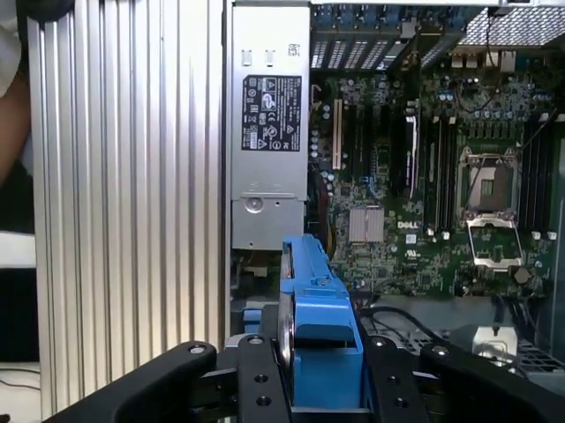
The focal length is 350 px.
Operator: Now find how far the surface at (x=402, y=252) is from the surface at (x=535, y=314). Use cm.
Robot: 20.4 cm
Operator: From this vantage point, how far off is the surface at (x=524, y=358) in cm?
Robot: 41.1 cm
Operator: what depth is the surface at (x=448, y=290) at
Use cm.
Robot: 45.4 cm
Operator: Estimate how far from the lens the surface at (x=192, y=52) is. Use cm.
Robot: 45.4 cm
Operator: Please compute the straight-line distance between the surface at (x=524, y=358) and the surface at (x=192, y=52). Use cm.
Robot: 56.2 cm
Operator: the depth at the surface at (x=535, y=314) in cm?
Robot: 46.3 cm
